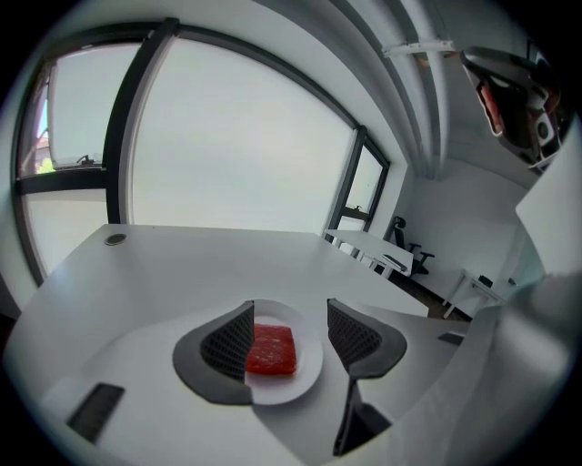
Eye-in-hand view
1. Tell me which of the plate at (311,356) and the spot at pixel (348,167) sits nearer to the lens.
I'd say the plate at (311,356).
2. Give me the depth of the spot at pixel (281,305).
Maybe 21.9 centimetres.
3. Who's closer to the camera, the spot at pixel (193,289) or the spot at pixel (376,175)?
It looks like the spot at pixel (193,289) is nearer.
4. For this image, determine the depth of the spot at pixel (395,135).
The camera is 95.6 centimetres from the spot at pixel (395,135).
